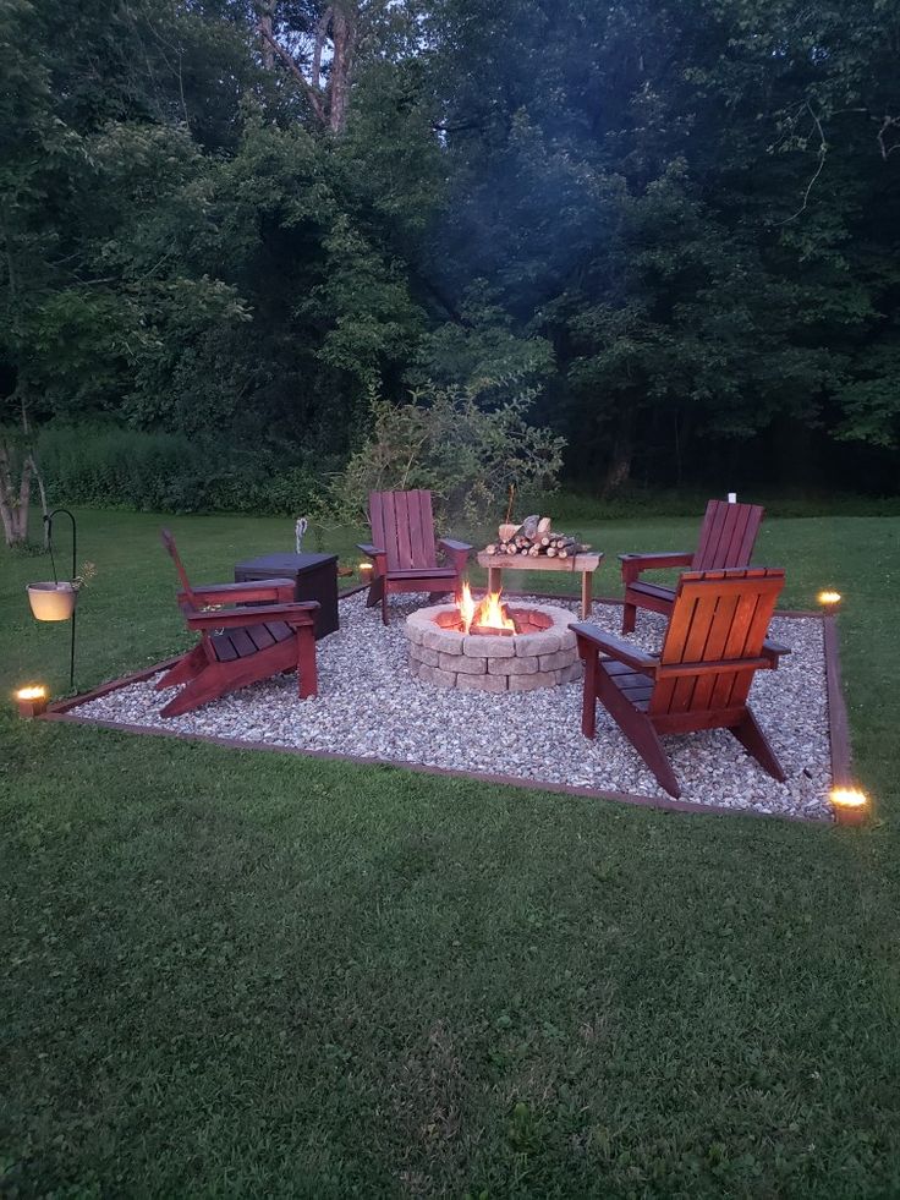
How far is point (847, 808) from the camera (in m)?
2.959
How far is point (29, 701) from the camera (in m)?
4.027
